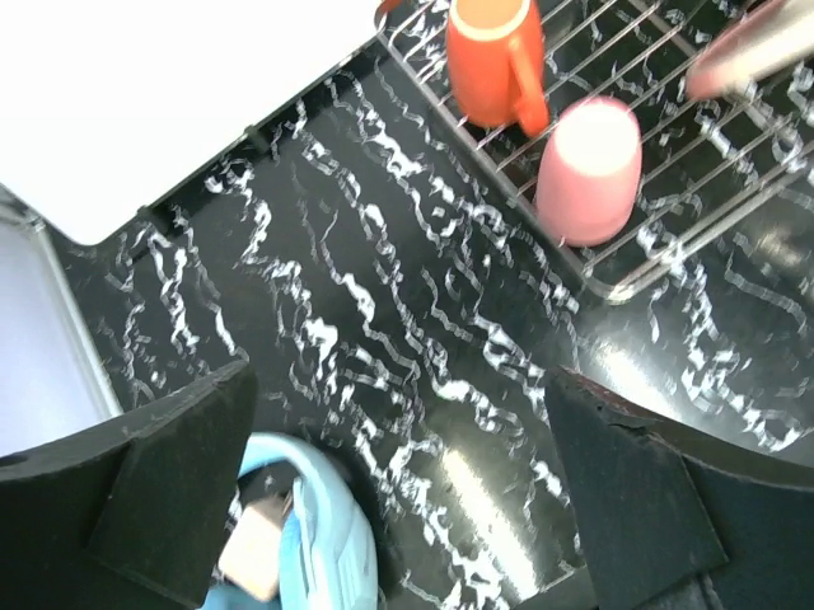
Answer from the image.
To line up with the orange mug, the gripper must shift right.
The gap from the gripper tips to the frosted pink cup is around 9.3 inches.
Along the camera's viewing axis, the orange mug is 13.9 inches out.
